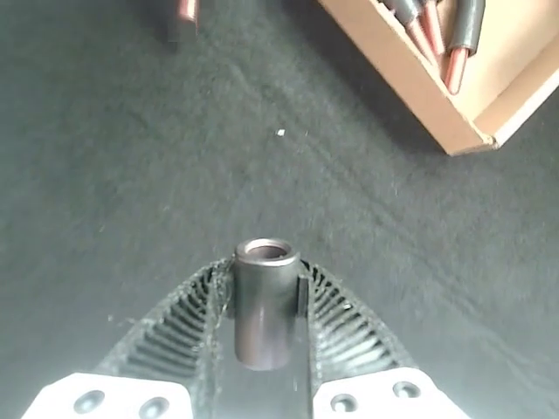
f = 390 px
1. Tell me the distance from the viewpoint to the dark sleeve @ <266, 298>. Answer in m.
Approx. 0.117 m
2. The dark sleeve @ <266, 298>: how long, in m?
Approx. 0.042 m
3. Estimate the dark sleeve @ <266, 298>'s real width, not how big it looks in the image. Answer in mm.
Approx. 20 mm
